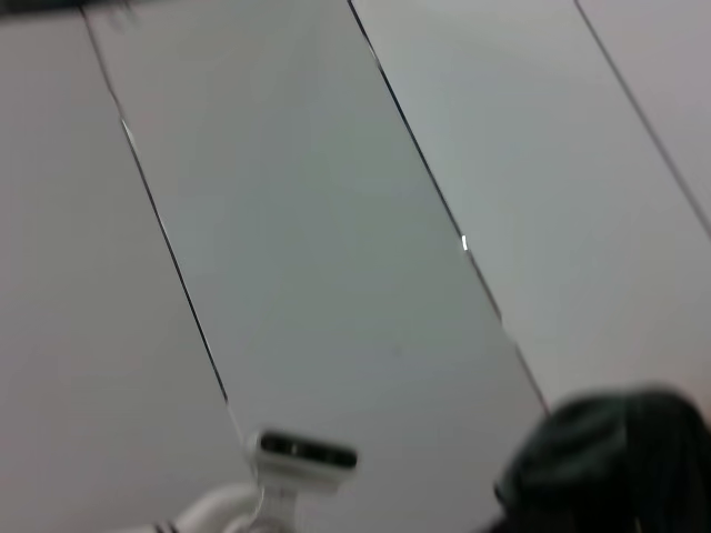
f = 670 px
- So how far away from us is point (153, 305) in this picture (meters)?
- Looks like 0.820 m.
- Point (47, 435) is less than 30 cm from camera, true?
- Nope.
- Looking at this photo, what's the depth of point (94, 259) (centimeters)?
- It's about 81.9 cm away.
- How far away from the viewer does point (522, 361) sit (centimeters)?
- 91.1 cm or so.
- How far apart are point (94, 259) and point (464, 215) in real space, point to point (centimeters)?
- ~47.6 cm
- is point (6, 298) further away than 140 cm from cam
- Nope.
